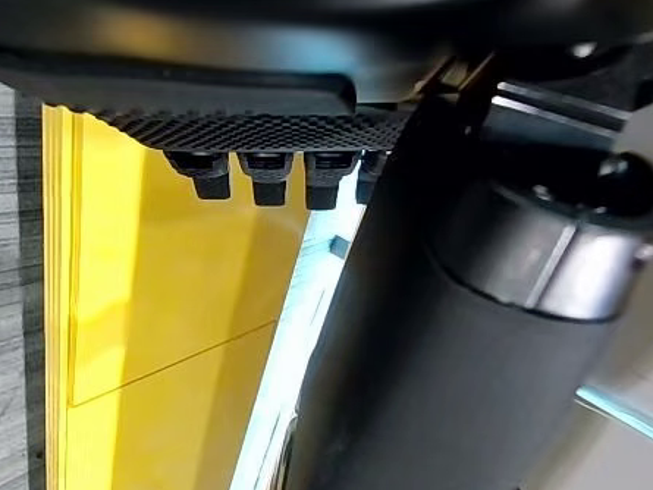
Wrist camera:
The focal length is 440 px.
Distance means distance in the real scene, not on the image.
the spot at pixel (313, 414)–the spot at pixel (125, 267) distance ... 58.2 cm
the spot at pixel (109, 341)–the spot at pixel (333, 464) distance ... 65.3 cm
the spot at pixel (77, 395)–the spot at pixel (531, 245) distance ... 74.3 cm
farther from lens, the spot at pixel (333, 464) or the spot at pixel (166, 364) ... The spot at pixel (166, 364)
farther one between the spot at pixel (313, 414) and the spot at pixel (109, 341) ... The spot at pixel (109, 341)
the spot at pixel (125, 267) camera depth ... 60.4 cm
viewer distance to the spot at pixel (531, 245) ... 6.0 cm
